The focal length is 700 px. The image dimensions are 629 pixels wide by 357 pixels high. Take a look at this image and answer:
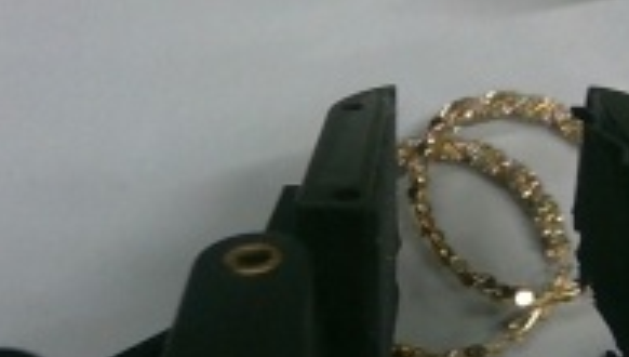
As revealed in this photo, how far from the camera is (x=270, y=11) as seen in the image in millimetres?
149

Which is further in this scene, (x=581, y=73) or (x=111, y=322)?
(x=581, y=73)

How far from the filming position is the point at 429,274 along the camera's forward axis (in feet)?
0.393

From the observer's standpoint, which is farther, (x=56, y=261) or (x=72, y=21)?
(x=72, y=21)

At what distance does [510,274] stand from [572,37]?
2.25 inches

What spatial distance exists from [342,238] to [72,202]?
0.068m

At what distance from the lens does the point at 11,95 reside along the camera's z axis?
13.9 centimetres

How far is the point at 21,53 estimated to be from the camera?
0.475 ft

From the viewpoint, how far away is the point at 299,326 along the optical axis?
0.064 m

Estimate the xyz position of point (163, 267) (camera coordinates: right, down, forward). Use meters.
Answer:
(-0.024, 0.014, 0.122)

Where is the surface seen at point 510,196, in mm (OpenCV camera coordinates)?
(36, 3, 126)

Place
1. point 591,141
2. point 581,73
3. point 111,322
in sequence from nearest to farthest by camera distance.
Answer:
1. point 591,141
2. point 111,322
3. point 581,73

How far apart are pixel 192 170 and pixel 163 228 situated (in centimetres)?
1.2

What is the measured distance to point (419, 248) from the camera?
12.2 centimetres

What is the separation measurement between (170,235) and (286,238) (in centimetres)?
5.4

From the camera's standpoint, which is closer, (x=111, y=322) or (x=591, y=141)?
(x=591, y=141)

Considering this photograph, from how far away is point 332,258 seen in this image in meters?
0.076

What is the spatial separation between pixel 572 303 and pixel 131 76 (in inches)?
3.62

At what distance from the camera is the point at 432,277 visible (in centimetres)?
11.9

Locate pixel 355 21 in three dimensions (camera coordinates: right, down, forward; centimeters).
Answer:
(0.9, -3.3, 14.7)

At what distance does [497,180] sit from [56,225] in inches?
3.02

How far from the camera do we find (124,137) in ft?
0.439

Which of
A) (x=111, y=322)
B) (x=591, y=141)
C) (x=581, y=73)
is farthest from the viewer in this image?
(x=581, y=73)
